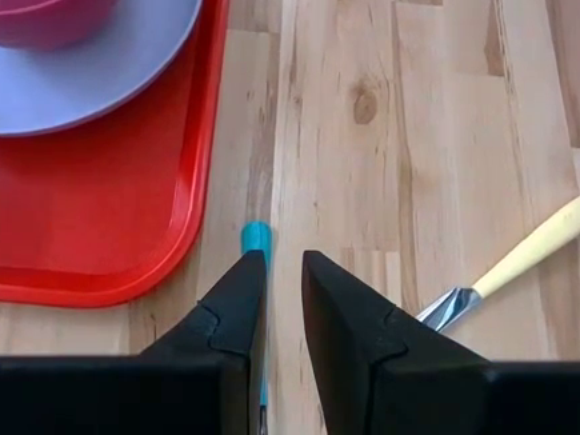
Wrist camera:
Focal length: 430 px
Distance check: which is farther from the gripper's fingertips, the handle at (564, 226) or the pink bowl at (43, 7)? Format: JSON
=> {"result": "handle"}
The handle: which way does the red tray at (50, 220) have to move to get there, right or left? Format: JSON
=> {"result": "right"}
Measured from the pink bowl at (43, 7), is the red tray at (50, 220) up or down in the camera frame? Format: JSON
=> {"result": "down"}
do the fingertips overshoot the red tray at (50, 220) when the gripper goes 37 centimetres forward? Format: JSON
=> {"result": true}
